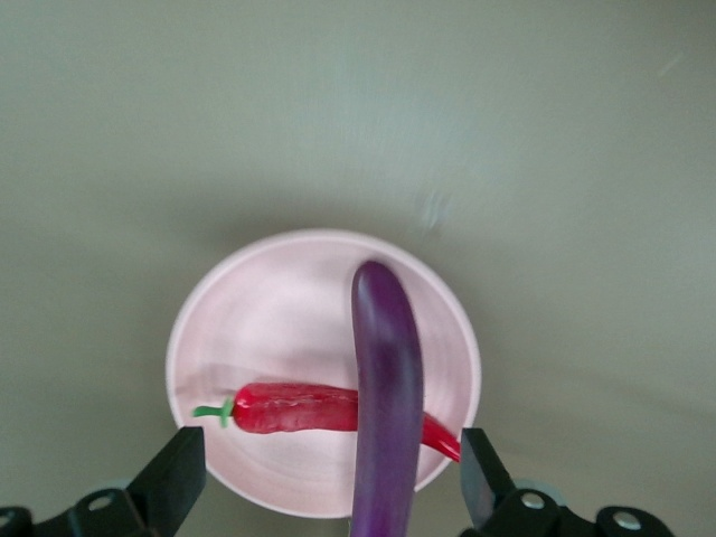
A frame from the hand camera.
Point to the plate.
[280, 303]
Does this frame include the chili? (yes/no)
Yes.
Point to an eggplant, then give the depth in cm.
[386, 379], 25.6 cm
